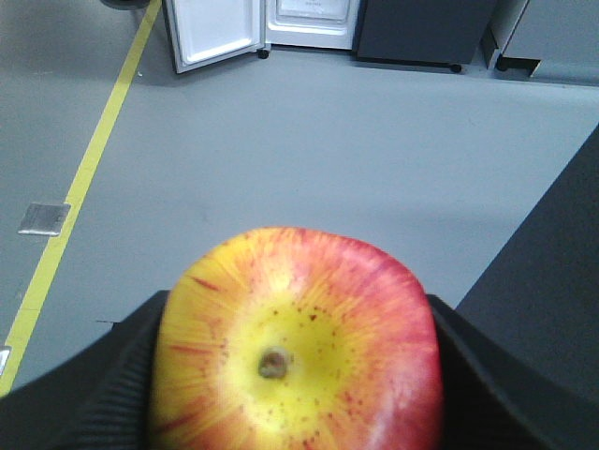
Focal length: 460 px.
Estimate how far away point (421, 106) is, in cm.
180.5
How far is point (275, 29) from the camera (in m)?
1.906
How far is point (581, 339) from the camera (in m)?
0.513
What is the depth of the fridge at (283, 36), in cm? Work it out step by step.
Real size ≈ 74.7 cm
Edge pixels: (169, 36), (353, 36)
Size in pixels = 353 − 169 = 184 px
Distance from the camera = focal length × real size ÷ size in pixels = 460 × 74.7 ÷ 184 = 186.8 cm
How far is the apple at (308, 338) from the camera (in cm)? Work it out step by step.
Real size ≈ 5.8 cm
Edge pixels: (158, 338), (435, 338)
Size in pixels = 435 − 158 = 277 px
Distance from the camera = focal length × real size ÷ size in pixels = 460 × 5.8 ÷ 277 = 9.6 cm
